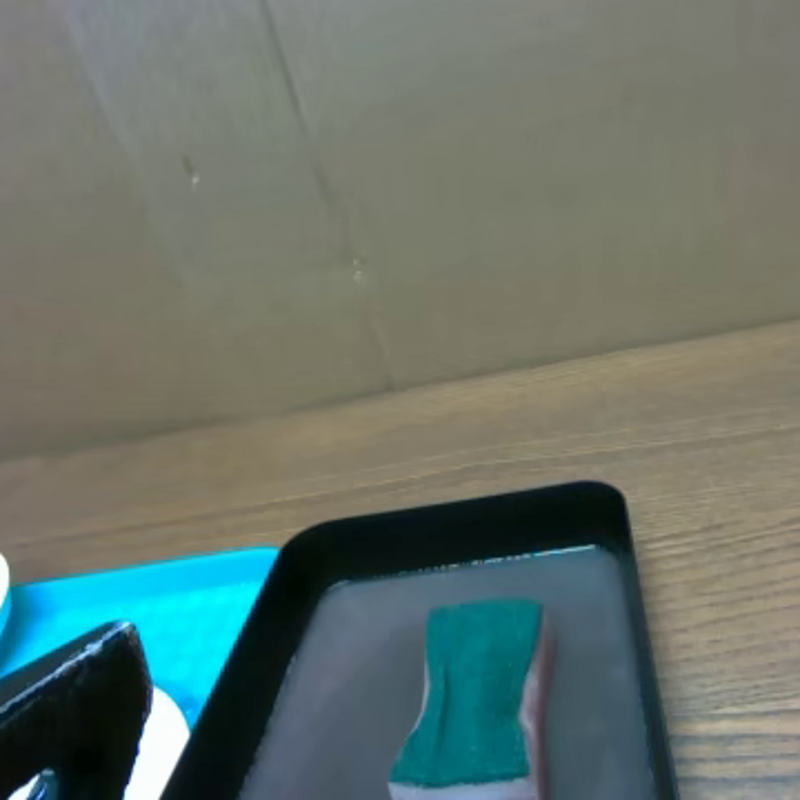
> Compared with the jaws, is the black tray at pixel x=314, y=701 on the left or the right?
Left.
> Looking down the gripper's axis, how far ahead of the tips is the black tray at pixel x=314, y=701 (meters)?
Roughly 0.177 meters.
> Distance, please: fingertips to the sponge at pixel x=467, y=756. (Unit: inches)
Roughly 7.3 inches.
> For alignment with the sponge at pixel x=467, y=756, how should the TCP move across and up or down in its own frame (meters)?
0.008 meters left / 0.150 meters down.
